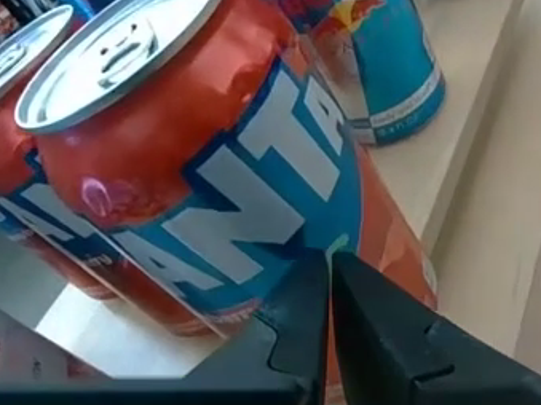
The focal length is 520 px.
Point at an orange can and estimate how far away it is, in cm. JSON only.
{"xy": [201, 153], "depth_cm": 9.4}
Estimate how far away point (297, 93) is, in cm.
10.4
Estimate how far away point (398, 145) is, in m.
0.229
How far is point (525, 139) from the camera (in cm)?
25.4
